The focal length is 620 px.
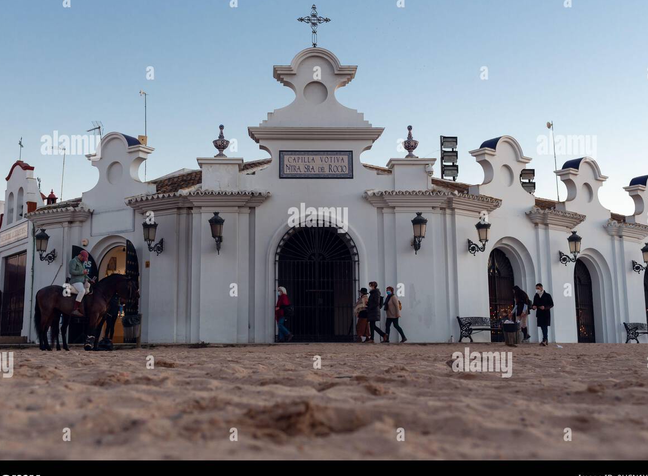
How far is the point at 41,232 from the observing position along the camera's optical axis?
17331 millimetres

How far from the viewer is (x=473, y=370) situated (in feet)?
22.9

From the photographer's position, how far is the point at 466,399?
4.43 metres

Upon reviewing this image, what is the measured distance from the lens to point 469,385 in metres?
5.35

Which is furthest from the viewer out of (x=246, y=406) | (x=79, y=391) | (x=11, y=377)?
(x=11, y=377)

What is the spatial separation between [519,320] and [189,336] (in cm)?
828

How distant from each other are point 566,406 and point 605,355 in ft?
25.1

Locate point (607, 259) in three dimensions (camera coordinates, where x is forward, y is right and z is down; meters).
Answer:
(20.71, 9.44, 0.71)

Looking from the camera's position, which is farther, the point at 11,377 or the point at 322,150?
the point at 322,150

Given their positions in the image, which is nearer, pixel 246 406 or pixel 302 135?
pixel 246 406

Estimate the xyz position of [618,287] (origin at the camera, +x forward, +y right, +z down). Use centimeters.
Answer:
(2074, 983, 164)

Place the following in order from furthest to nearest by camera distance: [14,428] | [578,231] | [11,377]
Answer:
[578,231] → [11,377] → [14,428]

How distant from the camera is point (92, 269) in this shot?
16930 millimetres

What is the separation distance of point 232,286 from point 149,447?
41.2 feet

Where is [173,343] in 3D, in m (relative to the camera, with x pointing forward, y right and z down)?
(15.34, -3.73, 2.62)

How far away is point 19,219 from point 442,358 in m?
17.6

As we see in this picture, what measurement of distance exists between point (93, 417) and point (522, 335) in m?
15.2

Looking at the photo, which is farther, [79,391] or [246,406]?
[79,391]

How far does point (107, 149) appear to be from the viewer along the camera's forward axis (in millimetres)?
18230

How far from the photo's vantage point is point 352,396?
4573mm

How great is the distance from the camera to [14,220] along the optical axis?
22.1m

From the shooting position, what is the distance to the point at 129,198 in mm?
16897
